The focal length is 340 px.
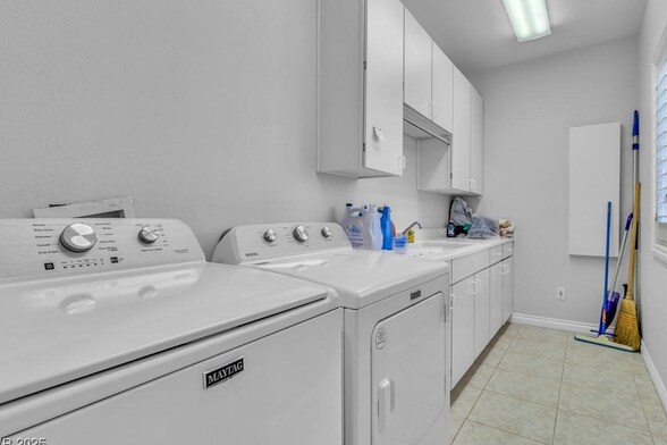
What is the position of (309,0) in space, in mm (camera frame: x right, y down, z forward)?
(-125, -1161, 1782)

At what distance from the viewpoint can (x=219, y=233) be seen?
1.38 meters

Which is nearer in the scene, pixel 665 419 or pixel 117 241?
pixel 117 241

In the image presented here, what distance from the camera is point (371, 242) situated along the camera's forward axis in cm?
182

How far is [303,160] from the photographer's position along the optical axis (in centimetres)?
176

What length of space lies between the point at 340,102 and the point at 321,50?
0.33 metres

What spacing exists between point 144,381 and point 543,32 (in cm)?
362

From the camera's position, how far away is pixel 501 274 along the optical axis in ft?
10.1

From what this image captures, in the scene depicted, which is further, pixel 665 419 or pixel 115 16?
pixel 665 419

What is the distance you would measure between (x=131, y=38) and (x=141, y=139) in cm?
32

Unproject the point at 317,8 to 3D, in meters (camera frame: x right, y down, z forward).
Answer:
(-0.09, -1.15, 1.83)

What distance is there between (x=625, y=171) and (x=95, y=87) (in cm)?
388

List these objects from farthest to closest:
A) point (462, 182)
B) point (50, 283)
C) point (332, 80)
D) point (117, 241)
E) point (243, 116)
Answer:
point (462, 182), point (332, 80), point (243, 116), point (117, 241), point (50, 283)

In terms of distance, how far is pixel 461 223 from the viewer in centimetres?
349

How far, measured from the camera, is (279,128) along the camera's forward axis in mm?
1624

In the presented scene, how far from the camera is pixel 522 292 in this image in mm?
3515

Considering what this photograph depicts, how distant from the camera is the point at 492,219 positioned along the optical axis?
3.42m

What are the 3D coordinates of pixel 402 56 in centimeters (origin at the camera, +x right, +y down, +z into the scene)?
(40, -97, 198)

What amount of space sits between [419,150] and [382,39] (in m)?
1.39

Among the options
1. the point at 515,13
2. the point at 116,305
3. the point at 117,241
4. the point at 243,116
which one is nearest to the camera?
the point at 116,305

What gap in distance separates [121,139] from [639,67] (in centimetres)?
391

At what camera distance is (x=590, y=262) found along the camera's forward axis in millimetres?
3188

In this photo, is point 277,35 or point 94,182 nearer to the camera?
point 94,182
